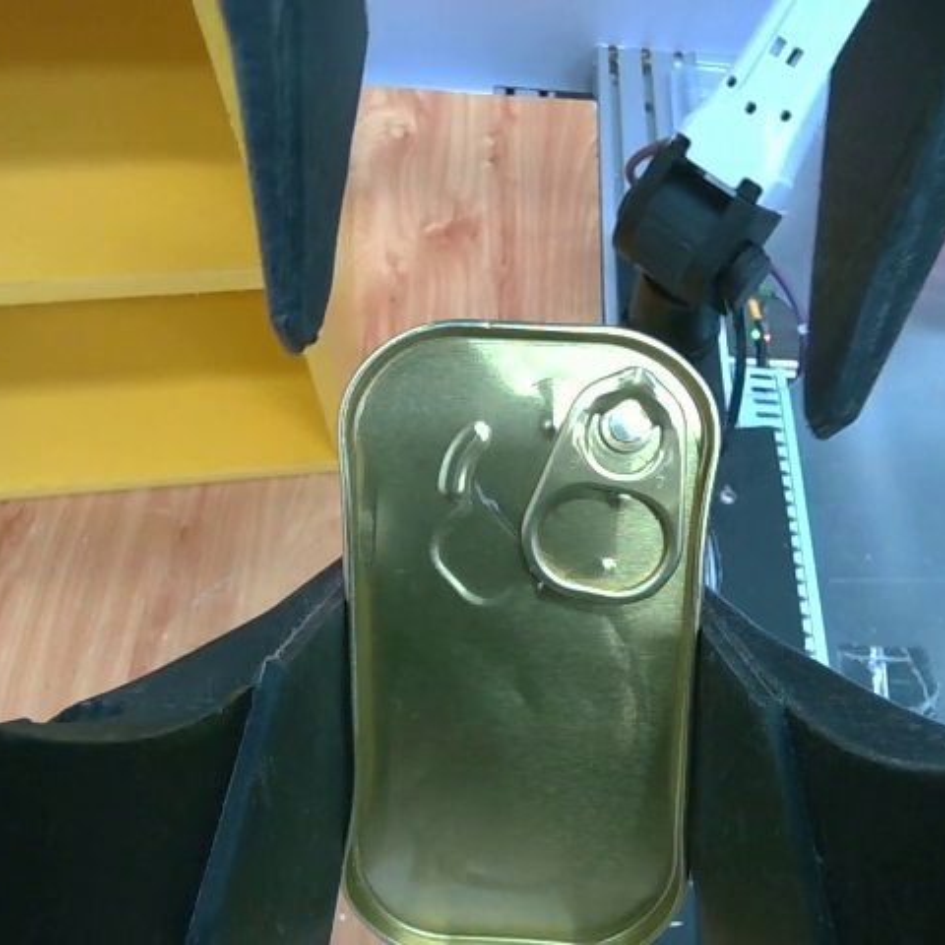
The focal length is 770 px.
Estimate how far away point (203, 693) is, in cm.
8.0
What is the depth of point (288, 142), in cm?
10.2
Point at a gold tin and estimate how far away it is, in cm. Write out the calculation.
Position in the image: (528, 463)
Opposite edges: (353, 633), (693, 633)
Size in the image = 693 − 353 = 340 px
True size ≈ 5.0 cm
Distance = focal length × true size ÷ size in the image = 770 × 5.0 ÷ 340 = 11.3 cm
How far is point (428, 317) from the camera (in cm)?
54.7
